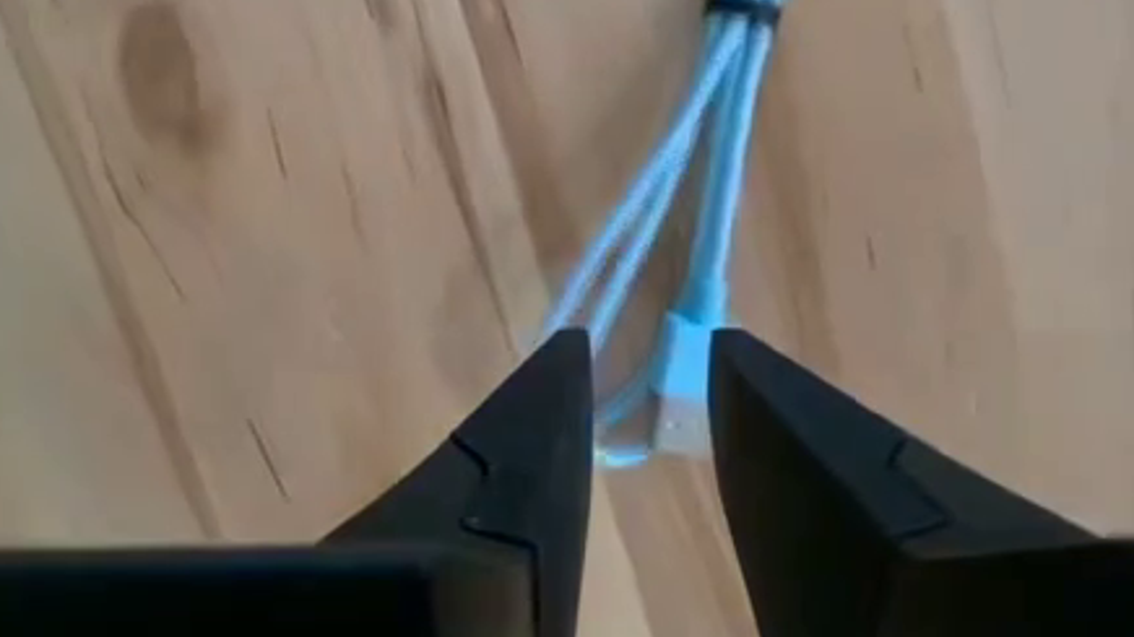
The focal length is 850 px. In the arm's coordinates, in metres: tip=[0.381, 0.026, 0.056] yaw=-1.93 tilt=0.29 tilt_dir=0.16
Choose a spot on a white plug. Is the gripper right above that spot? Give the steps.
White plug: at (680, 373)
Spot straight below the gripper: (678, 282)
Gap right in the image ≈ 0.000 m
Gap up in the image ≈ -0.018 m
Image right, in the arm's axes = (cos(yaw), sin(yaw)) = (cos(-1.93), sin(-1.93)) = (-0.352, -0.936)
Image up, in the arm's axes = (-sin(yaw), cos(yaw)) = (0.936, -0.352)
Move = gap right × image right + gap up × image up = 0.000 × (-0.352, -0.936) + (-0.018) × (0.936, -0.352) = (-0.017, 0.006) m
Goal = tip + move = (0.381, 0.026) + (-0.017, 0.006) = (0.364, 0.032) m
Length of the move = √((-0.017)² + 0.006²) = 0.018 m
Lined up (within 0.02 m)? 0.018 < 0.02, so yes
